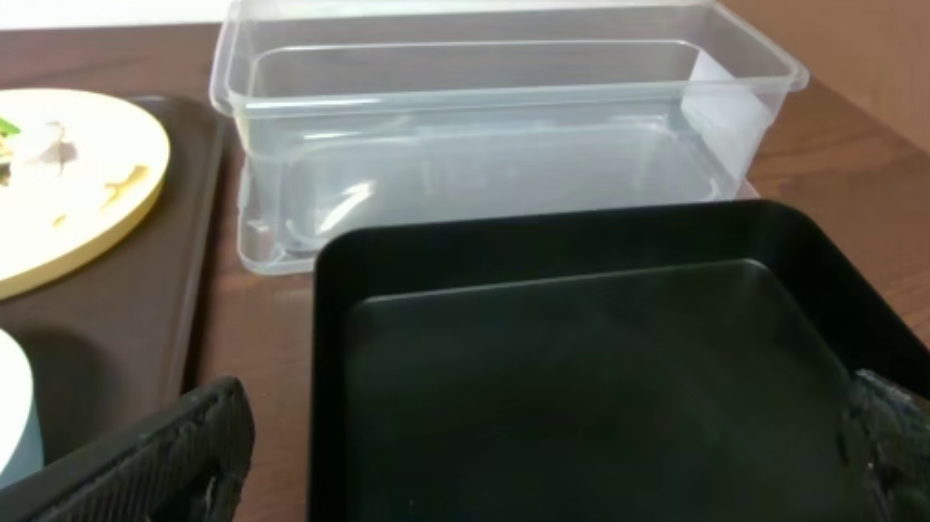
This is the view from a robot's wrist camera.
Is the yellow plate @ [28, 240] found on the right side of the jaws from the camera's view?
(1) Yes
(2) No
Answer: 2
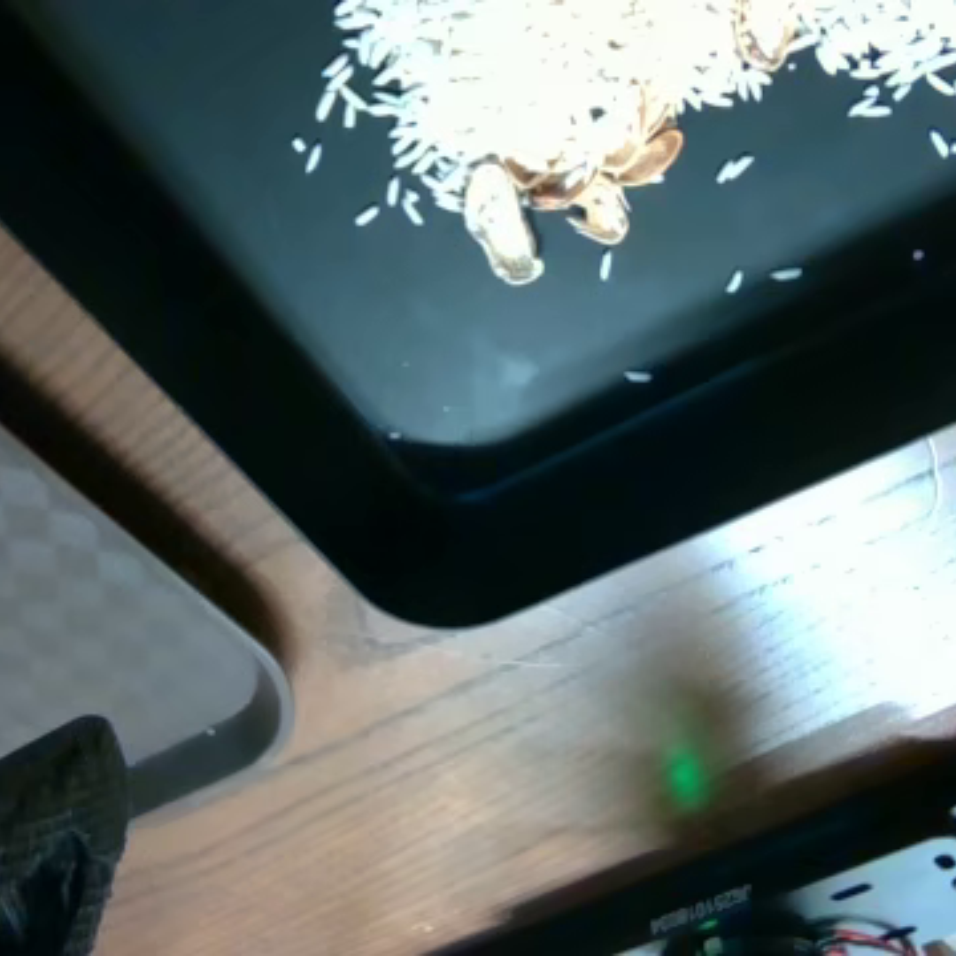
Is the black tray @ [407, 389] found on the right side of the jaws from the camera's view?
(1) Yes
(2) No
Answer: 2
